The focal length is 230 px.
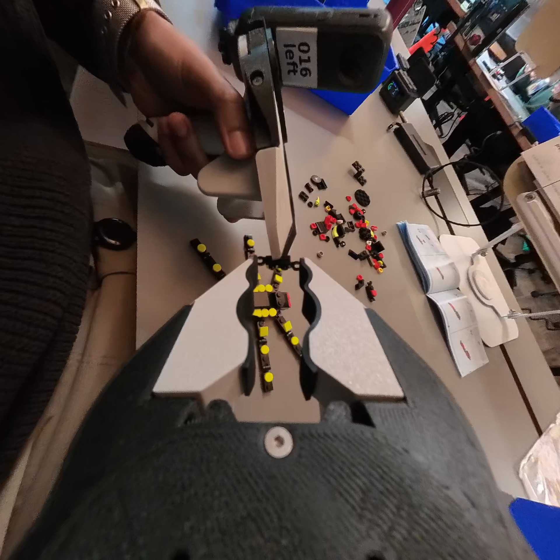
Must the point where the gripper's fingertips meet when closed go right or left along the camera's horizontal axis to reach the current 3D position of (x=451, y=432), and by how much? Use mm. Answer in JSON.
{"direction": "right", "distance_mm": 40}

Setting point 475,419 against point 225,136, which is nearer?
point 225,136

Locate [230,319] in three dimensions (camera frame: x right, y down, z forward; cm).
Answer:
(-1.8, 1.5, 8.7)

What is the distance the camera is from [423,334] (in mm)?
348

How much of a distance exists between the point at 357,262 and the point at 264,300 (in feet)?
0.57

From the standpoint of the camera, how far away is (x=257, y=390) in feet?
0.69

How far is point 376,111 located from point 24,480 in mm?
760

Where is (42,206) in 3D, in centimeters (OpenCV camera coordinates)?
(-14.2, -4.4, 14.0)

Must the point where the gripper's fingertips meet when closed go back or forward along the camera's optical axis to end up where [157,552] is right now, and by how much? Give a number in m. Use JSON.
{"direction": "back", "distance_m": 0.116}

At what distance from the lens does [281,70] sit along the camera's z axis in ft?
0.62

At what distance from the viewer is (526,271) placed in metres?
2.62

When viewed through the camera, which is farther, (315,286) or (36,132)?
(36,132)

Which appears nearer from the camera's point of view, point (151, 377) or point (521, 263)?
point (151, 377)

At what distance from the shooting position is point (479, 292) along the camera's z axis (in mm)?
456

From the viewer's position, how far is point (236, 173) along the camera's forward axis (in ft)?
0.50

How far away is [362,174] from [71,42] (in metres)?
0.40

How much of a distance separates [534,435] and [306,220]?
51.7 cm

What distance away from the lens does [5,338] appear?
4.63 inches

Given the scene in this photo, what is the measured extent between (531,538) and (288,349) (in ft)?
1.10

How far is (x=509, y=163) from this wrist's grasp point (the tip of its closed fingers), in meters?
2.11

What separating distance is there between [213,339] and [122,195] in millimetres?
215

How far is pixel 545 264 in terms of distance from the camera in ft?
1.12

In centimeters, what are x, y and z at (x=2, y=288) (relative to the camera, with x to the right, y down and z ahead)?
(-13.9, 0.4, 11.8)

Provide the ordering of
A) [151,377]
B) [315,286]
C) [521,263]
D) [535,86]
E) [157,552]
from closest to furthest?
[157,552], [151,377], [315,286], [535,86], [521,263]

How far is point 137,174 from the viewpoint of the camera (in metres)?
0.23

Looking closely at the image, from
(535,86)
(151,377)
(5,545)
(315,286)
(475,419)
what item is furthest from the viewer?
(535,86)

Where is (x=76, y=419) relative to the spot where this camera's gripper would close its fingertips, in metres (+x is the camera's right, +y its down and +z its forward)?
(-0.136, 0.108, 0.004)
